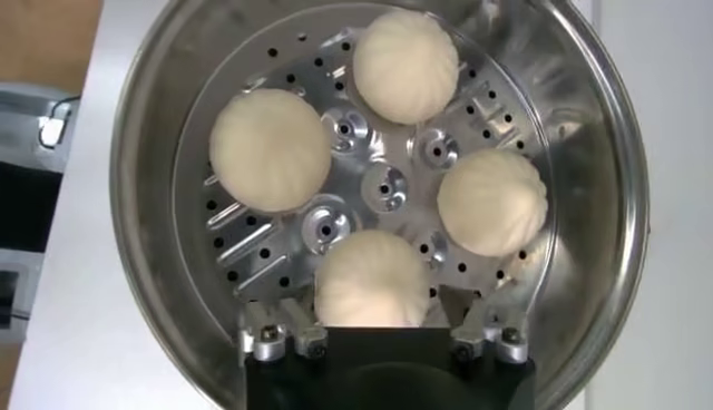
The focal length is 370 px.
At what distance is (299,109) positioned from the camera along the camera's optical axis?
214mm

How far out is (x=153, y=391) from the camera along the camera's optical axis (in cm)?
34.5

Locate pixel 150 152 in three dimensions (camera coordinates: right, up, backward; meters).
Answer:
(-0.110, 0.029, -0.190)

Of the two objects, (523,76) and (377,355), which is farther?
(523,76)

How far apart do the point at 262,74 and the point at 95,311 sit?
11.10 inches

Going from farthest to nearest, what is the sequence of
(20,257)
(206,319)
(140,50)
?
1. (20,257)
2. (206,319)
3. (140,50)

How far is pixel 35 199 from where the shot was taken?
0.72 meters

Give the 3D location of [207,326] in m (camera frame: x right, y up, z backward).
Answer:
(-0.091, -0.071, -0.215)

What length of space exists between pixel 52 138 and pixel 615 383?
3.757 ft

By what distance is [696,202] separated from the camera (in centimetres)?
43.0

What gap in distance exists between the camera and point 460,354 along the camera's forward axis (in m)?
0.15

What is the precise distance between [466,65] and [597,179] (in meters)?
0.12

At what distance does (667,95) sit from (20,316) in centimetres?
116.3

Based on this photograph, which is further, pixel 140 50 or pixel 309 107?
pixel 309 107

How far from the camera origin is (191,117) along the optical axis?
23.2cm

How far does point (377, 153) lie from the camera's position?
259mm

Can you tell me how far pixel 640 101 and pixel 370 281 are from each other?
1.332 feet

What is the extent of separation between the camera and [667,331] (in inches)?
17.35

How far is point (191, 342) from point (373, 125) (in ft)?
0.58

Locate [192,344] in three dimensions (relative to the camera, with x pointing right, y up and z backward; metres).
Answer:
(-0.085, -0.070, -0.183)

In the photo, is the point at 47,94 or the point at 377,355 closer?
the point at 377,355

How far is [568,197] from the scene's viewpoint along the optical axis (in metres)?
0.25

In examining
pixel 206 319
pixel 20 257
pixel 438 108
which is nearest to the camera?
pixel 206 319
